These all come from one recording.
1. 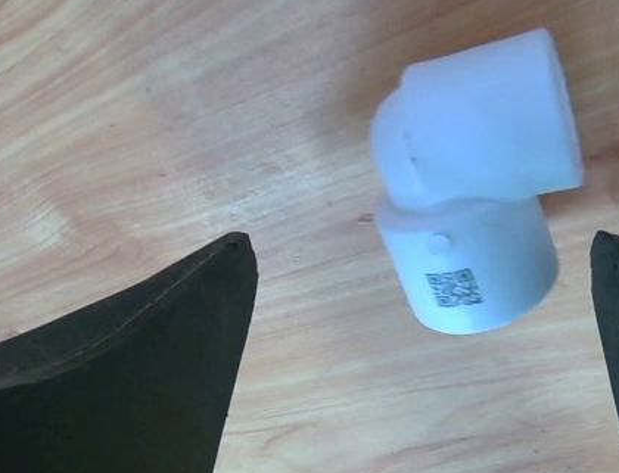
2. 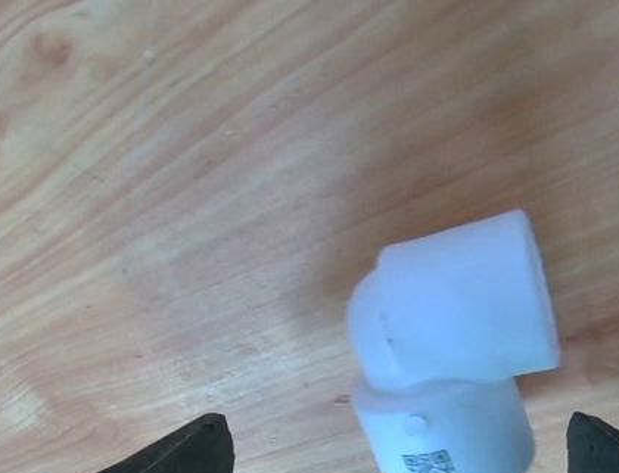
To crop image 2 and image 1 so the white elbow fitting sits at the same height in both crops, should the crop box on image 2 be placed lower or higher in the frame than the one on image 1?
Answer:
lower
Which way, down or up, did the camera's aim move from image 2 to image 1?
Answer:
down
